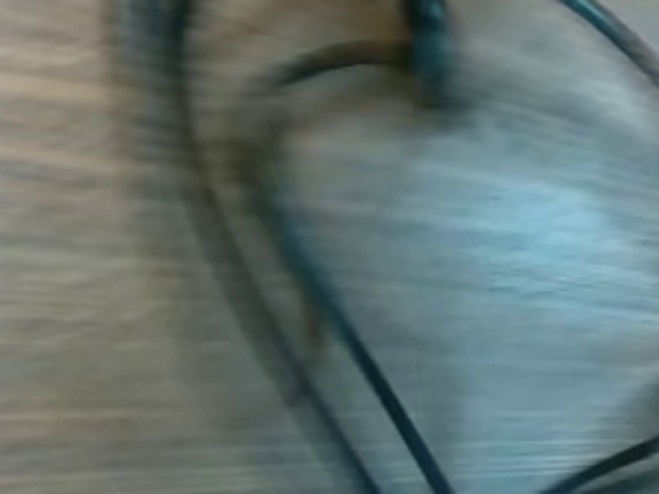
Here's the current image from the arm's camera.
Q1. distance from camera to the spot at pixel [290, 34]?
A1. 15.2 cm

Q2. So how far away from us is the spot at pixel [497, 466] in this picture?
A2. 20.2 cm

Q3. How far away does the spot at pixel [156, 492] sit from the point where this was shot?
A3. 16.3 cm

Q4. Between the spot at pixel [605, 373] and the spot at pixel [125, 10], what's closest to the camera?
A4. the spot at pixel [125, 10]

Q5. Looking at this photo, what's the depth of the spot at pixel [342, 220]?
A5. 16.6 cm

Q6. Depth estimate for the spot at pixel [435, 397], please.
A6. 18.8 cm

